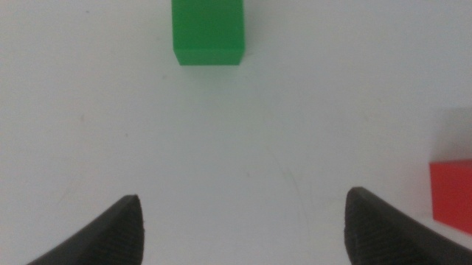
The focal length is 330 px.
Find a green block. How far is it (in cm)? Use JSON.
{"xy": [207, 19], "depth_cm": 23.6}
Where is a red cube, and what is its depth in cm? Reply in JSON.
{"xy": [451, 172], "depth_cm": 26.4}
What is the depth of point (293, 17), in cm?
29.5
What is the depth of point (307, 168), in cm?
29.0
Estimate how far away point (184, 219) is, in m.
0.283
